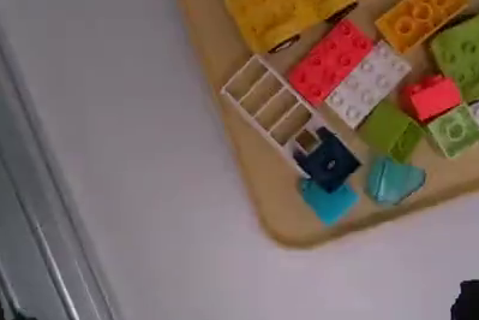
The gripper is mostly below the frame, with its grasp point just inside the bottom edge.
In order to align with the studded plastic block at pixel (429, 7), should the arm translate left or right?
right

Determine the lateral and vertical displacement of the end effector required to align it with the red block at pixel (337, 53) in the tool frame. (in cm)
right 8.0 cm; down 2.5 cm

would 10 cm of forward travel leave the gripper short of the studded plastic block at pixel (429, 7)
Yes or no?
yes

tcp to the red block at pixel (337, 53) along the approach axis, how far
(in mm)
approximately 274 mm

